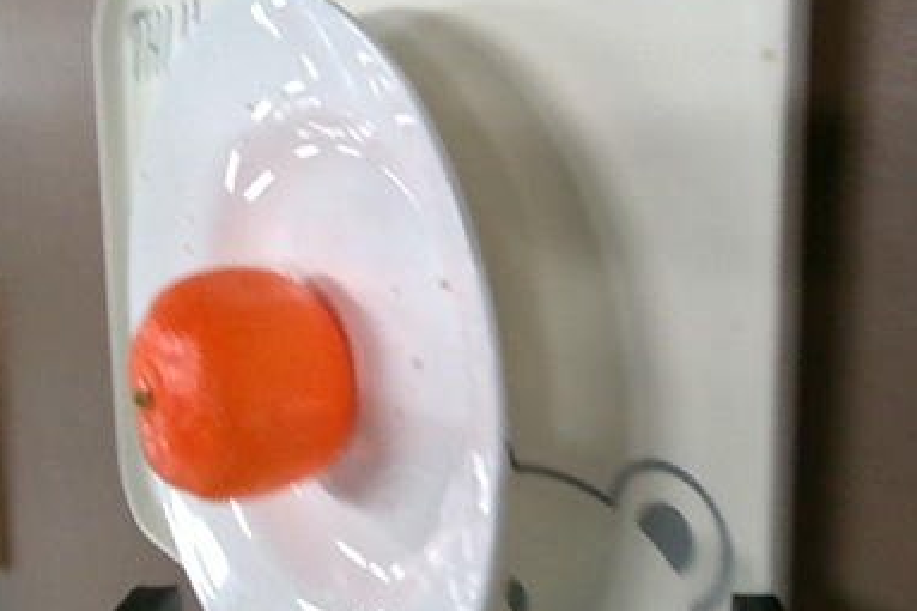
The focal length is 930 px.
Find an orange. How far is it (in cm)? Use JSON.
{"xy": [240, 374], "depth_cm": 26.9}
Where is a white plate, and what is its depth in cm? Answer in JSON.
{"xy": [293, 159], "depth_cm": 29.5}
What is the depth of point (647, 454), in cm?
21.7
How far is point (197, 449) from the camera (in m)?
0.269
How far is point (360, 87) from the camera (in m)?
0.245
